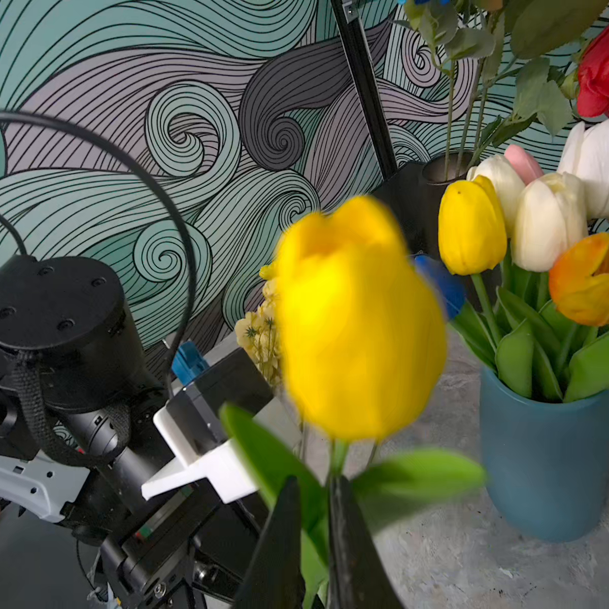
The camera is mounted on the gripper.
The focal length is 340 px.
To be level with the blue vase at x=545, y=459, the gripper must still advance 10 cm.
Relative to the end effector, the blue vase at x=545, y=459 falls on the right.
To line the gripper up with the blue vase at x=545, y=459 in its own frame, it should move 16 cm to the right and 11 cm down.
